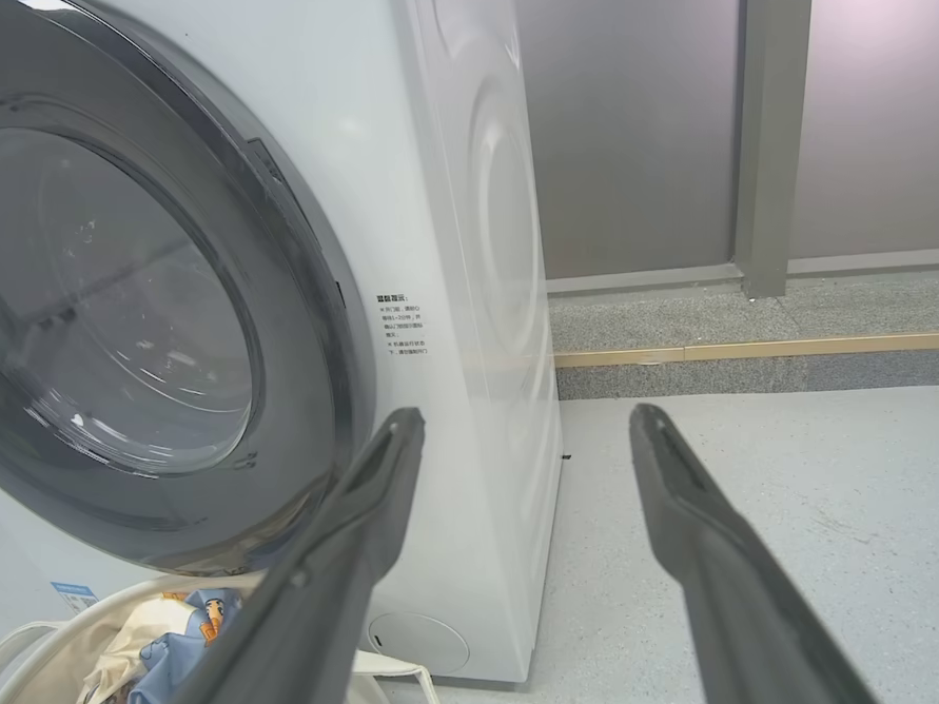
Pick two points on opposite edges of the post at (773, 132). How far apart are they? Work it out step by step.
Real size ≈ 13.1 cm
Opposite edges: (738, 131), (799, 134)
Size in pixels = sqrt((799 - 738)^2 + (134 - 131)^2) = 61 px
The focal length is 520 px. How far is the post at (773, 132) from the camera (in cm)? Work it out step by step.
Depth = focal length * real size / size in pixels = 520 * 13.1 / 61 = 111.7 cm
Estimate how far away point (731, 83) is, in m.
1.175
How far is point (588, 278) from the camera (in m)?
1.403
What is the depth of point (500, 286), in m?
0.541
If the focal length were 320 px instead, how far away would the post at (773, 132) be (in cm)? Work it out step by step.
Depth = focal length * real size / size in pixels = 320 * 13.1 / 61 = 68.7 cm
